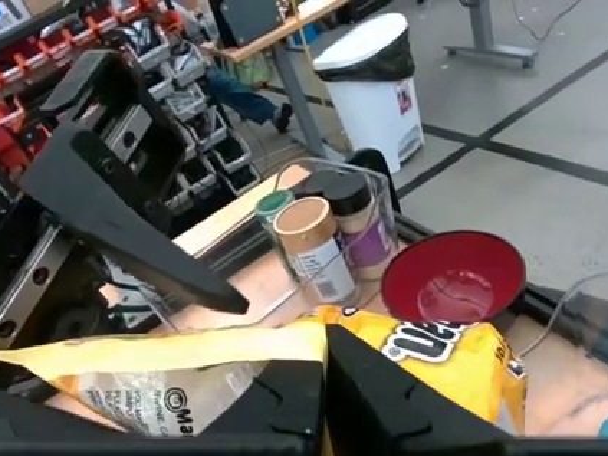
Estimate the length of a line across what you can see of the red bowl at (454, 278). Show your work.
Real span ≈ 11.1 cm
Edge pixels: (383, 276), (525, 276)
Span in the image = 525 − 383 = 142 px
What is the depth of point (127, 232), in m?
0.135
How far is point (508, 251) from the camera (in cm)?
37.7
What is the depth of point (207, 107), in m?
2.157
